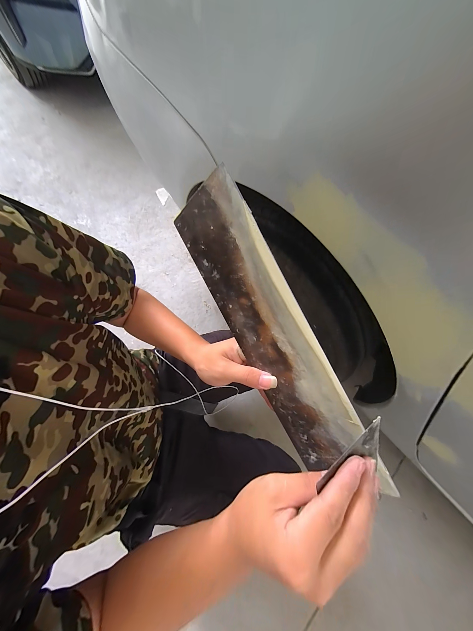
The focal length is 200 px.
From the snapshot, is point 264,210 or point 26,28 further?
point 26,28

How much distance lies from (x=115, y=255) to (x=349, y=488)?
1.376ft

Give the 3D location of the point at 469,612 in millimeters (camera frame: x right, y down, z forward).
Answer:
(695, 886, 602)

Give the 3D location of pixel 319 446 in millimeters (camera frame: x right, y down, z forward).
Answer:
(96, 150, 232)

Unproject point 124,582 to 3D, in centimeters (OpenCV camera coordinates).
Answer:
(-12.6, 30.2, 22.8)

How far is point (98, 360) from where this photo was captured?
10.56 inches

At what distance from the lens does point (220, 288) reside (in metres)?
0.236

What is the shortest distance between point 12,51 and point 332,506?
2.509m

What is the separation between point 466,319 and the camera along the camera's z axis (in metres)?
0.201

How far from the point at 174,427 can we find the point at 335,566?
386mm

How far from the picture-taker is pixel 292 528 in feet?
0.508

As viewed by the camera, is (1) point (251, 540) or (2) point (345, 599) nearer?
(1) point (251, 540)

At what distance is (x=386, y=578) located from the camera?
630 mm

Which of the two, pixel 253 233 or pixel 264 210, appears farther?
pixel 264 210

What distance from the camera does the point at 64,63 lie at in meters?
1.291

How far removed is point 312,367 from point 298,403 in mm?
53

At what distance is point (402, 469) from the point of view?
75.9 cm

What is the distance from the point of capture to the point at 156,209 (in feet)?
3.854

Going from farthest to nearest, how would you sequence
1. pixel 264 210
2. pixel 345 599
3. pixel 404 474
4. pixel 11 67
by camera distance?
pixel 11 67, pixel 404 474, pixel 345 599, pixel 264 210

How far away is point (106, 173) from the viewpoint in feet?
4.209

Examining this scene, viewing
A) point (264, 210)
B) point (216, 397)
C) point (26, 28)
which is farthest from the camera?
point (26, 28)

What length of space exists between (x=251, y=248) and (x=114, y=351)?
26.8cm

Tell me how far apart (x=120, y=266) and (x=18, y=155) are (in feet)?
6.034
